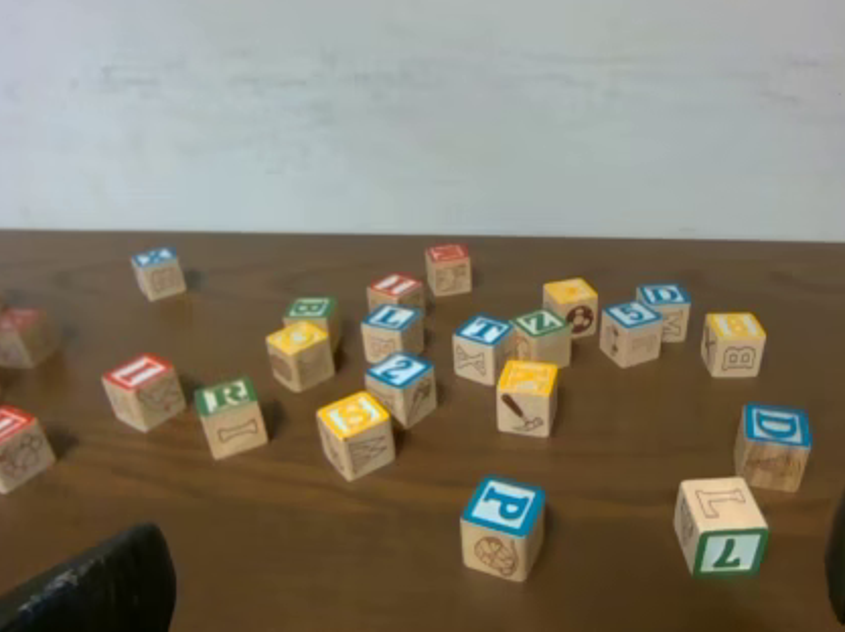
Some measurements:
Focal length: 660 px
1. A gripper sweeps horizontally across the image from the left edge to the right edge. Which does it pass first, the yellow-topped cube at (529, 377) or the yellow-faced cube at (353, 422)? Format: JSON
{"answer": "the yellow-faced cube"}
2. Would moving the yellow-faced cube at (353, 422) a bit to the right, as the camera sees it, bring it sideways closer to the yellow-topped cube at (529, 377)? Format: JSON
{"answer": "yes"}
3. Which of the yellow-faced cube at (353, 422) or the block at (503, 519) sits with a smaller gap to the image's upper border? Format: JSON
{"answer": "the yellow-faced cube"}
